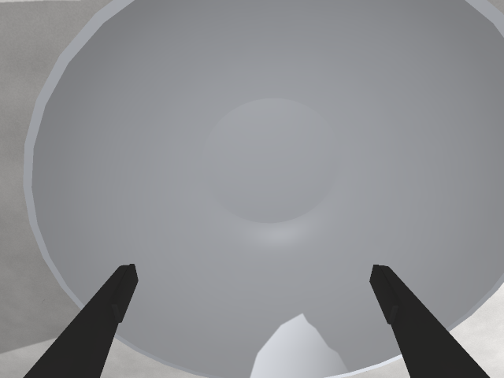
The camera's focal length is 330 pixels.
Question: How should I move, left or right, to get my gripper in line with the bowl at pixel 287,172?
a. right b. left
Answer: a. right

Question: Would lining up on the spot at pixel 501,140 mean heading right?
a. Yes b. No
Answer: a. Yes

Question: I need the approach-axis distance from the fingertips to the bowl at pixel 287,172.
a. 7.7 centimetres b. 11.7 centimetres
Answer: a. 7.7 centimetres

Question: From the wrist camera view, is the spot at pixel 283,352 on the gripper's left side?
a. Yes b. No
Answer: b. No

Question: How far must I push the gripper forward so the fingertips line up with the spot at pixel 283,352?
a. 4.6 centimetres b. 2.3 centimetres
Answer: b. 2.3 centimetres

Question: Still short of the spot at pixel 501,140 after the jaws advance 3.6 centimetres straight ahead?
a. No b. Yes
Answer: a. No

